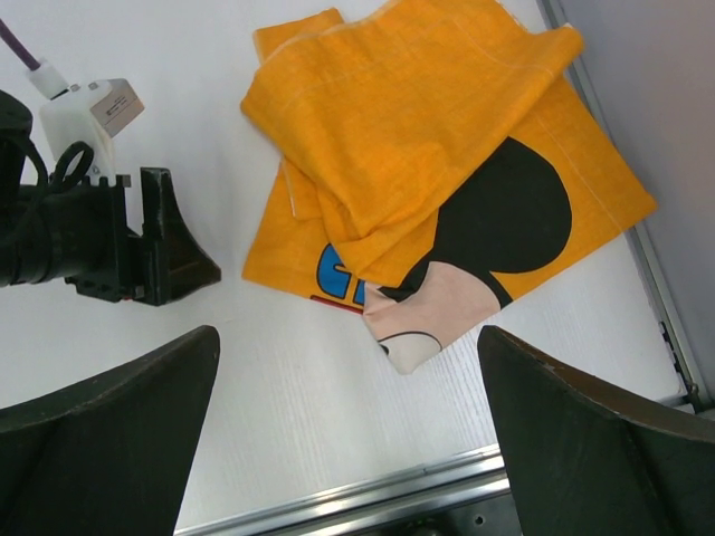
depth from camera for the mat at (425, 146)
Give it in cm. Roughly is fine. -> about 40 centimeters
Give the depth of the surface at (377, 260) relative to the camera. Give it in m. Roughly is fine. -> about 0.39 meters
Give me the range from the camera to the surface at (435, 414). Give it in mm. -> about 398 millimeters
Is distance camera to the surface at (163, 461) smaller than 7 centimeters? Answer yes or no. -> no
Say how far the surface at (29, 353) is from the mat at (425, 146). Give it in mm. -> about 422 millimeters
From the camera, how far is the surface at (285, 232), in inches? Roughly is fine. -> about 17 inches
